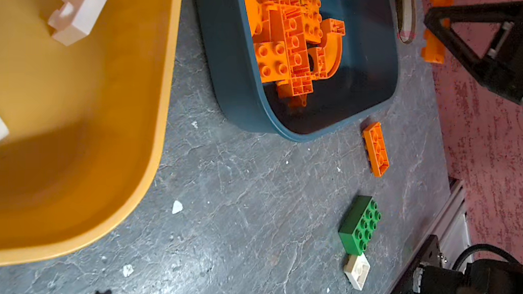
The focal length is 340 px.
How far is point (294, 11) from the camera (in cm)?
33.5
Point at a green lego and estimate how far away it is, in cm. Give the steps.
Pixel: (356, 229)
Edge pixels: (346, 251), (372, 198)
Size in the image = sqrt((372 - 346)^2 + (251 - 198)^2) = 59 px
True size: about 6.8 cm
Distance = focal length * true size / size in the image = 340 * 6.8 / 59 = 39.2 cm
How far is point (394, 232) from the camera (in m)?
0.51
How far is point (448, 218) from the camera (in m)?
0.69
